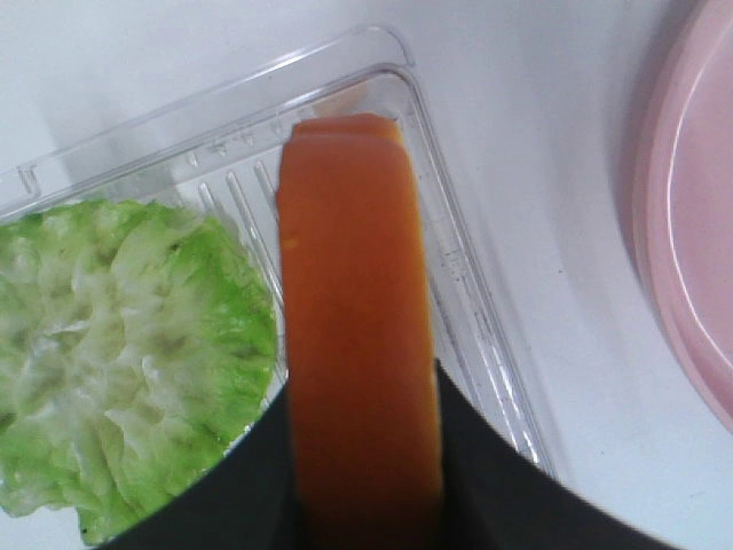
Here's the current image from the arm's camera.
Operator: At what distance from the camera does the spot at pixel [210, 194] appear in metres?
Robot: around 0.206 metres
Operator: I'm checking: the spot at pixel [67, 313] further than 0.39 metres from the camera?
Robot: no
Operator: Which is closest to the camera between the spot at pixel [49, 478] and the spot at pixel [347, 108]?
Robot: the spot at pixel [49, 478]
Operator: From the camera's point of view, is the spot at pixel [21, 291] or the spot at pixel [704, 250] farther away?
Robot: the spot at pixel [704, 250]
